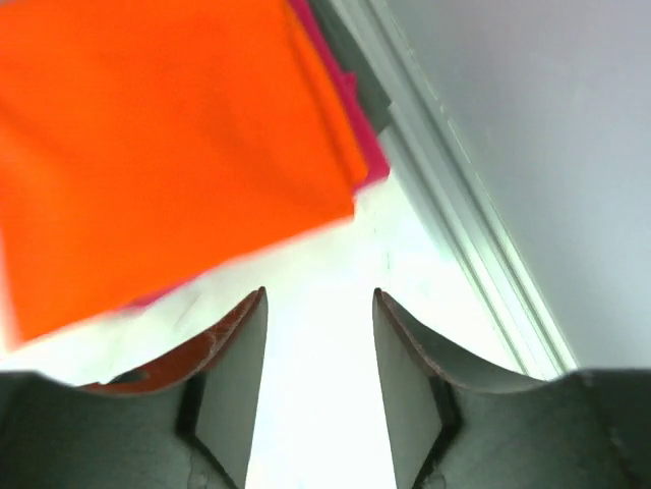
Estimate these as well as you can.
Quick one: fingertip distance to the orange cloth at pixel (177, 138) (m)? 0.161 m
